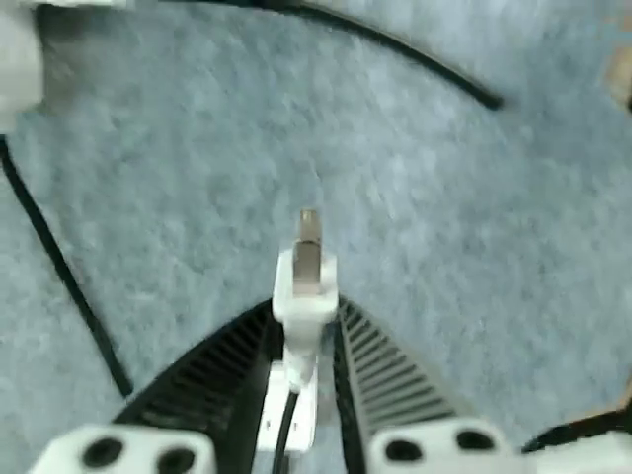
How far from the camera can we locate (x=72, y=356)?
209mm

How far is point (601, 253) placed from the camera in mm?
176

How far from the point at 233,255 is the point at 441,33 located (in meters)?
0.112

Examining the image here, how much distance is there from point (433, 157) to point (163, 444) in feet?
0.430

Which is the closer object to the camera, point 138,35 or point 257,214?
point 138,35

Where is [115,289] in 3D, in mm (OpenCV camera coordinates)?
(-87, 23, 194)

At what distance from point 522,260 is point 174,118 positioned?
5.73 inches

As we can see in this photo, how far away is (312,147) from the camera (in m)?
0.165

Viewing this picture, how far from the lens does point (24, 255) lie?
18.9cm

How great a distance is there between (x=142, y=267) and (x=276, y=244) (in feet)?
0.191

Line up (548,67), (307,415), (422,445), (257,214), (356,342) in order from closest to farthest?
(422,445), (356,342), (548,67), (257,214), (307,415)

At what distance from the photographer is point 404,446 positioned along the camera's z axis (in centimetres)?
7.5

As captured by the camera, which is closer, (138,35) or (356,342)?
(356,342)

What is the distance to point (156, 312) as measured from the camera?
197mm

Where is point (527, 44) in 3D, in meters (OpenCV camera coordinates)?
(0.070, -0.063, 0.147)

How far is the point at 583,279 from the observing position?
7.15 inches

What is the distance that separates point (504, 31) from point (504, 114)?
27 millimetres

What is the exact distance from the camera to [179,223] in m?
0.180

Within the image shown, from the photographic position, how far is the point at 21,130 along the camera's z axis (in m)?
0.168

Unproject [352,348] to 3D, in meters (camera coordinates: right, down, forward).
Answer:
(0.009, 0.026, 0.105)

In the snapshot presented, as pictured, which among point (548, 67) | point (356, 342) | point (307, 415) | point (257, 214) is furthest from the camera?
point (307, 415)

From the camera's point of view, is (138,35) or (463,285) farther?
(463,285)

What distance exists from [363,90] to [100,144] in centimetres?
10.0
